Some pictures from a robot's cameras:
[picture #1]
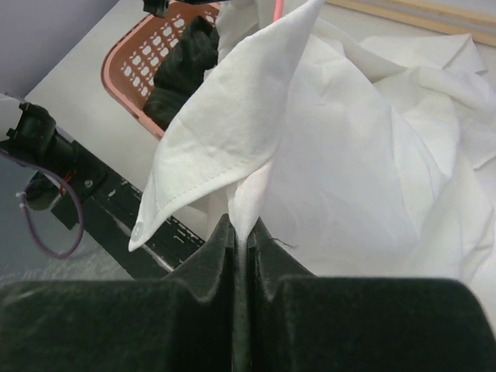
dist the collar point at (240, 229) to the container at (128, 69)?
459 mm
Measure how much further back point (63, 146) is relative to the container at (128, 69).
90 mm
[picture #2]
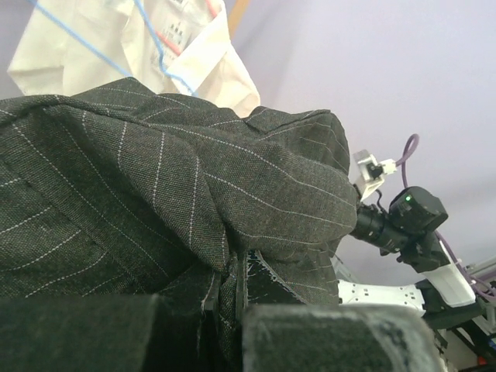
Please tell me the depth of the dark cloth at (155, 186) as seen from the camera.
91 mm
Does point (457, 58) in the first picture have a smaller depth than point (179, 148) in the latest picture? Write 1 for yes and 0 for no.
0
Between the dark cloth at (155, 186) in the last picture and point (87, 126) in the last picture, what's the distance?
26 mm
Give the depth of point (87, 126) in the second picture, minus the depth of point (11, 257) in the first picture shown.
-497 mm
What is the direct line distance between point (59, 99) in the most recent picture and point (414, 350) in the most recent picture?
102 mm
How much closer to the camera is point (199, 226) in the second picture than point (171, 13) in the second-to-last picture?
398 mm
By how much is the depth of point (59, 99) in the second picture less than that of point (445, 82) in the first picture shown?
393 mm
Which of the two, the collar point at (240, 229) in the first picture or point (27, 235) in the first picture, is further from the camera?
point (27, 235) in the first picture
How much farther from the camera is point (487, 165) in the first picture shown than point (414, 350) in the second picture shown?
429 mm
